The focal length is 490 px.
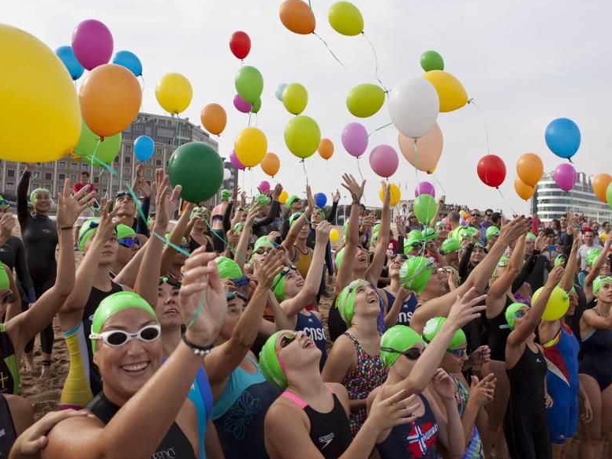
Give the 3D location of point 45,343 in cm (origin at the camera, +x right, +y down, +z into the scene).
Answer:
(-305, 133, 584)

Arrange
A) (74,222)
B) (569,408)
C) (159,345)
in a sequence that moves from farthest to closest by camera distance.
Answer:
(569,408), (74,222), (159,345)

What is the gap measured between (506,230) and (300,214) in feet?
9.87

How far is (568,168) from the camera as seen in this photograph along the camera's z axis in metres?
8.72

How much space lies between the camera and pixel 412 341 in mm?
2907

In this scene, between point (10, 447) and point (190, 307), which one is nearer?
point (190, 307)

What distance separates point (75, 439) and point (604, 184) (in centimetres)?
958

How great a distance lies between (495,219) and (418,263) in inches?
288

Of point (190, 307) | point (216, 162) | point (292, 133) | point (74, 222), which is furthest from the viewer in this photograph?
point (292, 133)

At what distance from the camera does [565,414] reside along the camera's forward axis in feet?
14.2

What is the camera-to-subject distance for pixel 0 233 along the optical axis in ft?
13.1

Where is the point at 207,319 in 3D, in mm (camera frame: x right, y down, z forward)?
(-286, 261, 1436)

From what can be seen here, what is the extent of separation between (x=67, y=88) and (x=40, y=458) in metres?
1.70

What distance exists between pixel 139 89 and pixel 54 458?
3.43 m

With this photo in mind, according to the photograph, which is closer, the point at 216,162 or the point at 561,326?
the point at 216,162

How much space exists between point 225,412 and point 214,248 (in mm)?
3482

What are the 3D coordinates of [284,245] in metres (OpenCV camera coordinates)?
(-0.24, 0.18, 5.39)

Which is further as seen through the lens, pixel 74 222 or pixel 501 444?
pixel 501 444

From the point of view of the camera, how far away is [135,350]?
1.81 m

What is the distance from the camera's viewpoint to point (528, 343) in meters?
4.26

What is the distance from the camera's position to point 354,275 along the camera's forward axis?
199 inches

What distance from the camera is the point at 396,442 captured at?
2718 millimetres

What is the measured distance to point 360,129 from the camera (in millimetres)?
8657
